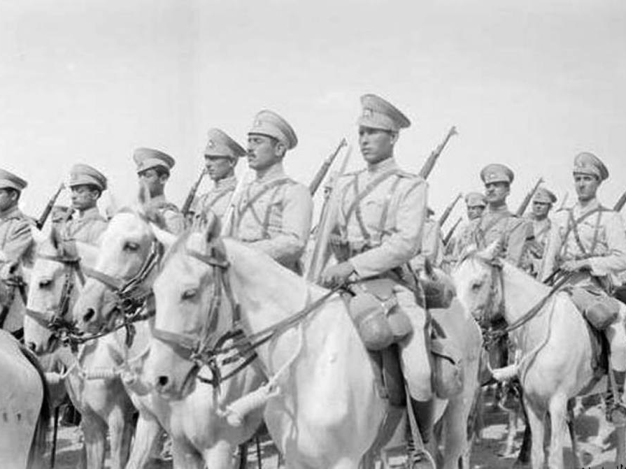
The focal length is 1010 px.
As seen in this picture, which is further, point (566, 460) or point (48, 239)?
point (566, 460)

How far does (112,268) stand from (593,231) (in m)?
4.78

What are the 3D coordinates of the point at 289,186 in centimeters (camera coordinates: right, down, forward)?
(-15, -31, 656)

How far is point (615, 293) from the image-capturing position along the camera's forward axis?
9.27 meters

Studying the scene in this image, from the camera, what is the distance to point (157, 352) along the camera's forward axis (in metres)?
4.68

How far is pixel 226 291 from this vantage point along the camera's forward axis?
16.3 feet

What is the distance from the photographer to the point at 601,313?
338 inches

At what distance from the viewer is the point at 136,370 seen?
570cm

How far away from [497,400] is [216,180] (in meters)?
5.46

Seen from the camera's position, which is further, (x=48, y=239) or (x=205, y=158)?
(x=205, y=158)

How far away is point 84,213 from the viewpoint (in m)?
8.66

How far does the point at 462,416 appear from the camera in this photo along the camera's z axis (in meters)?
7.13

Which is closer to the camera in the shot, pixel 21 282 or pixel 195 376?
pixel 195 376

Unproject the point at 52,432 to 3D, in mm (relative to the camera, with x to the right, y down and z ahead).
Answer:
(-3022, 2293, 11752)

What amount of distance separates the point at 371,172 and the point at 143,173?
3163 millimetres

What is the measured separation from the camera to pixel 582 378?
864cm

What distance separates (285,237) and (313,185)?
11.8 feet

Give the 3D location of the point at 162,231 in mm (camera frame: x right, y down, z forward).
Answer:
(-830, -19, 5592)

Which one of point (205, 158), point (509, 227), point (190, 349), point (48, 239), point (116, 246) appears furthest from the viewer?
point (509, 227)

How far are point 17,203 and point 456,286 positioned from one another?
3.96 metres

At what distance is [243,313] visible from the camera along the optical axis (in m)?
5.14

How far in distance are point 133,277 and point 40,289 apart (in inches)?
50.2

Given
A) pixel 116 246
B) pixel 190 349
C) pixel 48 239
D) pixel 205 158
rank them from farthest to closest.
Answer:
pixel 205 158 → pixel 48 239 → pixel 116 246 → pixel 190 349
